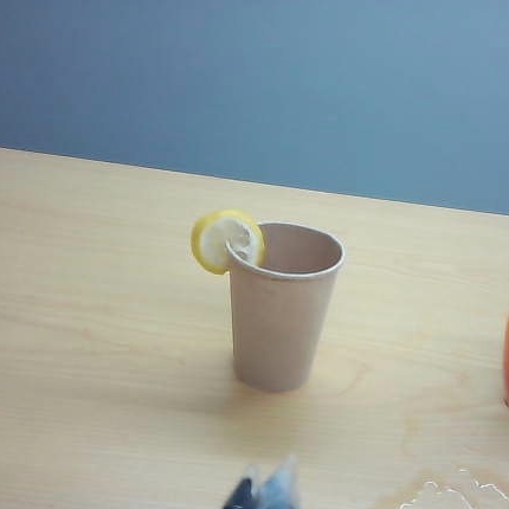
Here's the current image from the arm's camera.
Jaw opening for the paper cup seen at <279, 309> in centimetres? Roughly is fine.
6

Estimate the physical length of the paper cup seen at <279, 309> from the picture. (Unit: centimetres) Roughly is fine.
11

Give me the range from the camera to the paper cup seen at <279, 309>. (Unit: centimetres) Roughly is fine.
31

